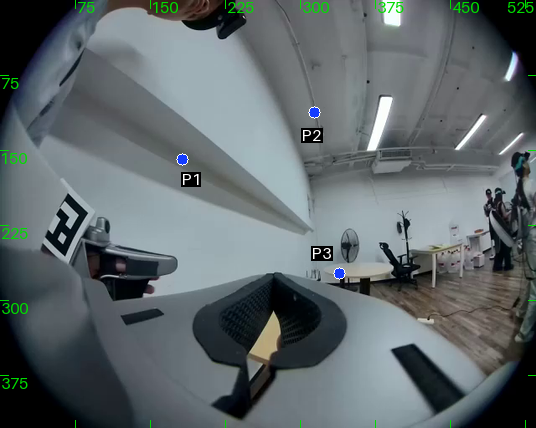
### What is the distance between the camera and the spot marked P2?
1.57 meters

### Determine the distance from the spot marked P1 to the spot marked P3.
1.76 meters

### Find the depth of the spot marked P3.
1.33 meters

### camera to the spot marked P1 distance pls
0.42 meters

